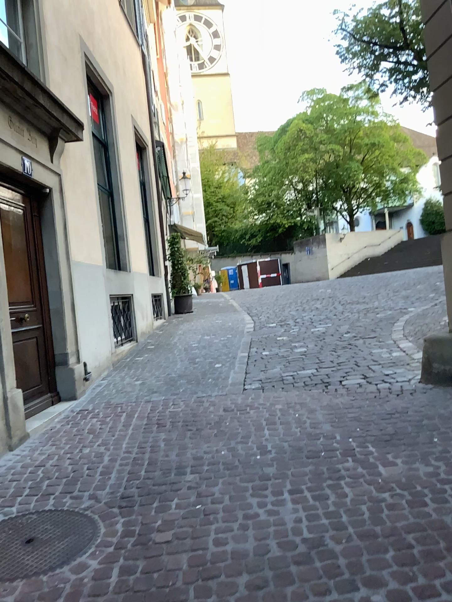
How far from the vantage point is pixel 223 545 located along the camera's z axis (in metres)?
2.40

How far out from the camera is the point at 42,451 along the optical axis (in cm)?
386

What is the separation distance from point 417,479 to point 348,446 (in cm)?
64

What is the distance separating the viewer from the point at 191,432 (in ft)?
13.2

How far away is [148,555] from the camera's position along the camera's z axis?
241 cm

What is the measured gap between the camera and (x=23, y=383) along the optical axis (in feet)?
15.5

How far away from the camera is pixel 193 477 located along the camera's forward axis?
3203mm

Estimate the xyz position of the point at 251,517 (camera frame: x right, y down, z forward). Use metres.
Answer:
(0.14, 1.17, 2.63)

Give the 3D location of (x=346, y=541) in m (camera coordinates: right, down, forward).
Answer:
(0.56, 1.13, 2.31)

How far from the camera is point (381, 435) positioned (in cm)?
355

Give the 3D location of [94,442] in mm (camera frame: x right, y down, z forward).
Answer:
(-1043, 1179, 4004)

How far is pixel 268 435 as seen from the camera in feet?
12.4

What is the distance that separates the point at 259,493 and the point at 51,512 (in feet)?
3.95

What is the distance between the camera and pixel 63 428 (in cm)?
441

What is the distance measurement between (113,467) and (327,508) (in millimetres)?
1575
